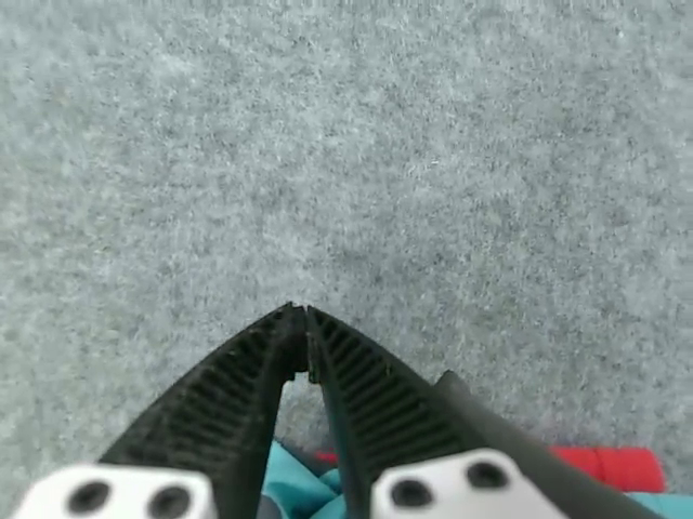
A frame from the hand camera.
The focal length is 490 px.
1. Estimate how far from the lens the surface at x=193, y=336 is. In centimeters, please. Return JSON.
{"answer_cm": 15.9}
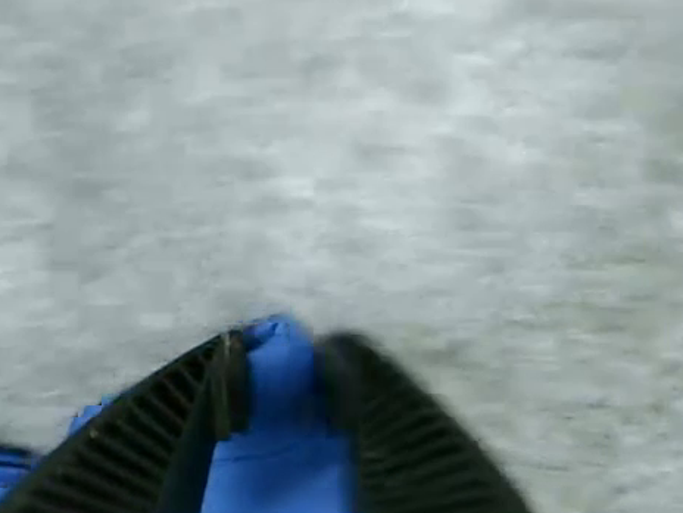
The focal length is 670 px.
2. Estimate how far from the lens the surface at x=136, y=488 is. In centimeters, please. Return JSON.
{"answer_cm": 9.0}
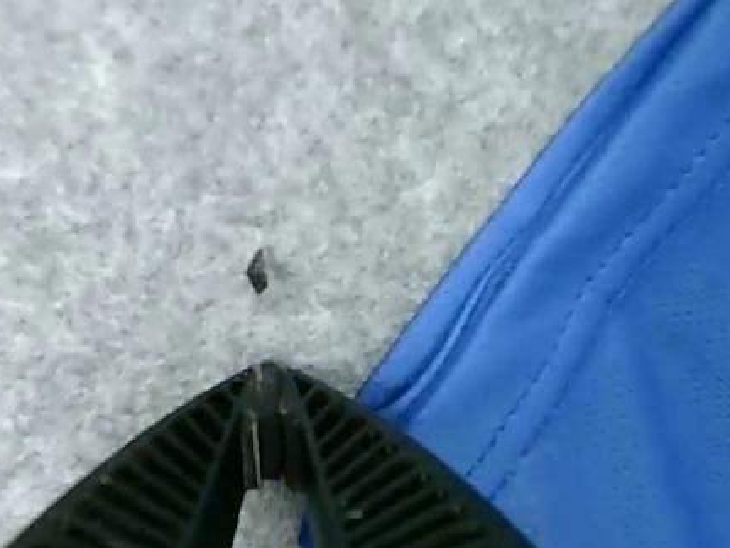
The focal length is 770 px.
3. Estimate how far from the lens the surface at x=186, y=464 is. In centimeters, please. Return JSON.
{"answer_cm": 10.7}
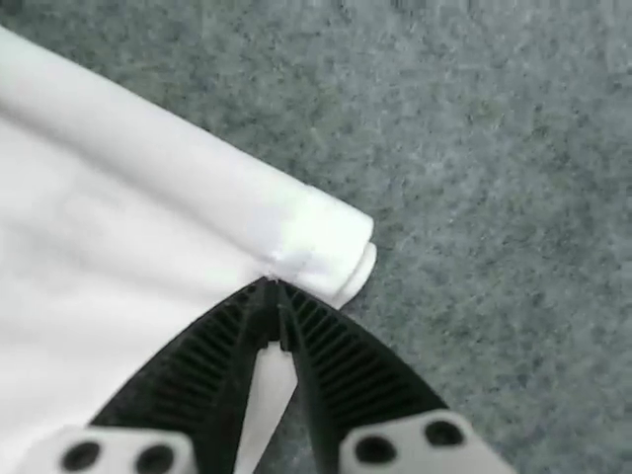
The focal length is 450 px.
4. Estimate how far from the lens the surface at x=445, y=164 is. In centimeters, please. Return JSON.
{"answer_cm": 12.2}
